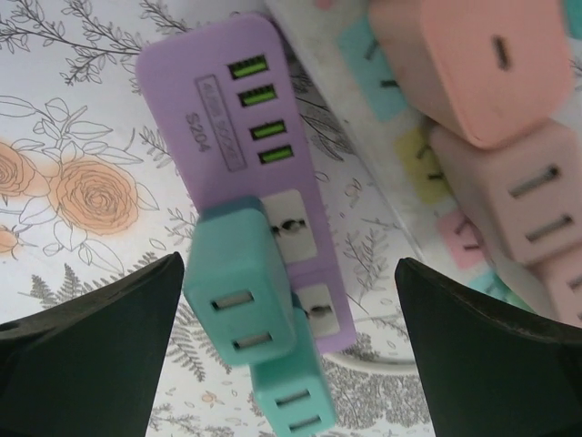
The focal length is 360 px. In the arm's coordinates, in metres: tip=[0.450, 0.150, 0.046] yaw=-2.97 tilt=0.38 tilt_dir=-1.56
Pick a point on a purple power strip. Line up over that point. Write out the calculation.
Purple power strip: at (193, 95)
Going straight down, the gripper lands at: (288, 263)
Error right in the picture ≈ -0.031 m
Error up in the picture ≈ 0.066 m
Picture right, in the arm's axes = (cos(yaw), sin(yaw)) = (cos(-2.97), sin(-2.97)) = (-0.985, -0.171)
Picture up, in the arm's axes = (-sin(yaw), cos(yaw)) = (0.171, -0.985)
Move = error right · picture right + error up · picture up = -0.031 · (-0.985, -0.171) + 0.066 · (0.171, -0.985) = (0.042, -0.060) m
Target = tip + move = (0.450, 0.150) + (0.042, -0.060) = (0.492, 0.090) m
Length of the move = √(0.042² + (-0.060)²) = 0.073 m
Lined up to begin with (within 0.02 m)? 0.073 ≥ 0.02, so no
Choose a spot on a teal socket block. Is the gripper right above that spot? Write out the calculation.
Teal socket block: at (237, 289)
Going straight down, the gripper lands at: (288, 263)
Error right in the picture ≈ -0.016 m
Error up in the picture ≈ 0.020 m, after correcting for the viewing angle (in raw pixels, the point is below the landing spot)
Picture right, in the arm's axes = (cos(yaw), sin(yaw)) = (cos(-2.97), sin(-2.97)) = (-0.985, -0.171)
Picture up, in the arm's axes = (-sin(yaw), cos(yaw)) = (0.171, -0.985)
Move = error right · picture right + error up · picture up = -0.016 · (-0.985, -0.171) + 0.020 · (0.171, -0.985) = (0.019, -0.017) m
Target = tip + move = (0.450, 0.150) + (0.019, -0.017) = (0.469, 0.133) m
Length of the move = √(0.019² + (-0.017)²) = 0.025 m
Lined up (within 0.02 m)? 0.025 ≥ 0.02, so no
